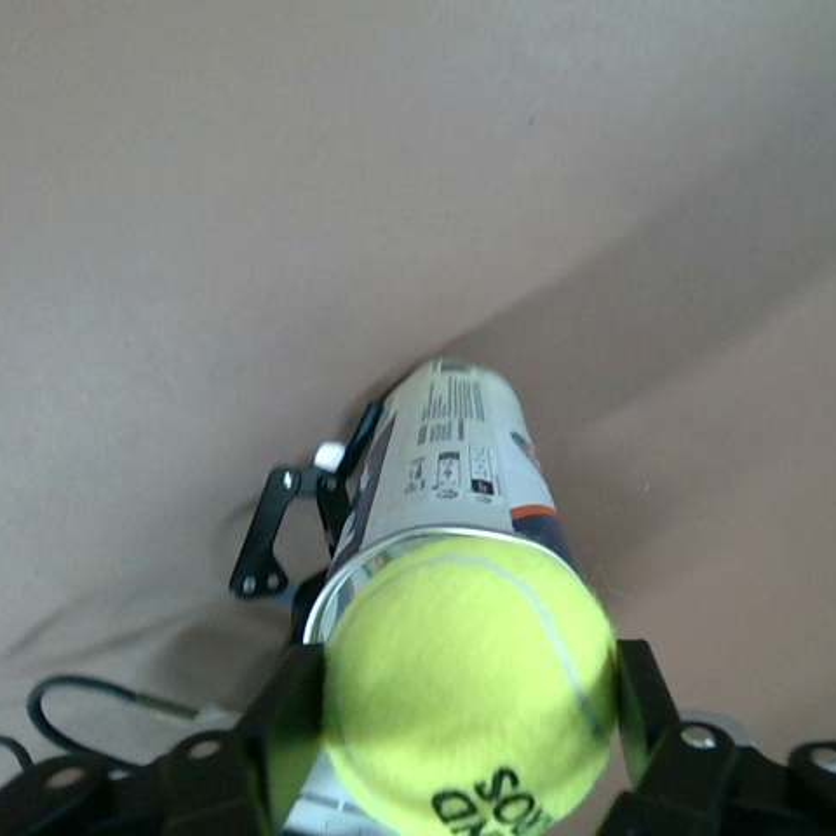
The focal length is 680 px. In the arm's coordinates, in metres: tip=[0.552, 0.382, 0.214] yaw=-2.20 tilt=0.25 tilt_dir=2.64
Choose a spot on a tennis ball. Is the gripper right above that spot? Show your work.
Tennis ball: pixel (469, 688)
Where the gripper would land: (471, 666)
Error right in the image ≈ 0.001 m
Error up in the image ≈ 0.021 m (as if seen from straight overhead; perspective puts the point's pixel below the landing spot)
Image right, in the arm's axes = (cos(yaw), sin(yaw)) = (cos(-2.20), sin(-2.20)) = (-0.589, -0.808)
Image up, in the arm's axes = (-sin(yaw), cos(yaw)) = (0.808, -0.589)
Move = error right · image right + error up · image up = 0.001 · (-0.589, -0.808) + 0.021 · (0.808, -0.589) = (0.016, -0.013) m
Goal = tip + move = (0.552, 0.382) + (0.016, -0.013) = (0.568, 0.369) m
Length of the move = √(0.016² + (-0.013)²) = 0.021 m
Lined up (within 0.02 m)? 0.021 ≥ 0.02, so no
